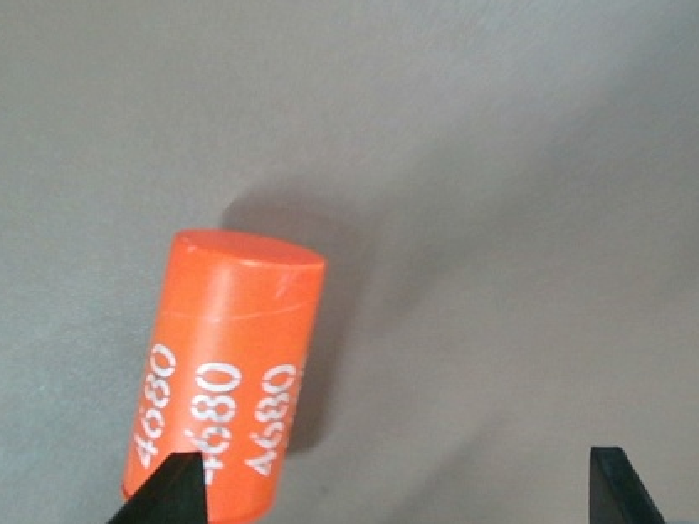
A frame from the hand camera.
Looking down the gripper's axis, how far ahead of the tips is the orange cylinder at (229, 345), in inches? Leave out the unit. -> 0.8
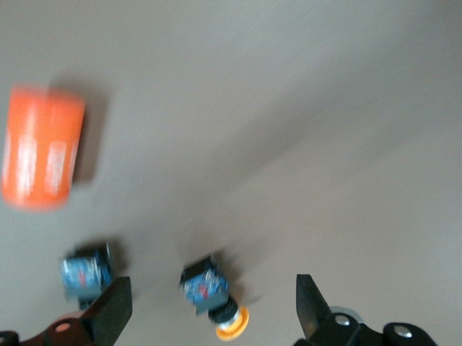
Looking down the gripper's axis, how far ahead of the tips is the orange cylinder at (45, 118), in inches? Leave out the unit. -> 1.5
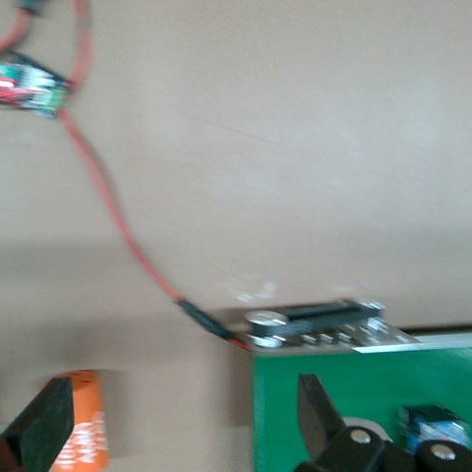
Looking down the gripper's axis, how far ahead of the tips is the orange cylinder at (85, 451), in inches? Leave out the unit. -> 5.2
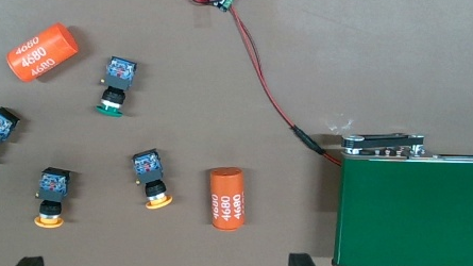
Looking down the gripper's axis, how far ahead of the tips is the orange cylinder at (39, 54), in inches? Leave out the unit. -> 14.6
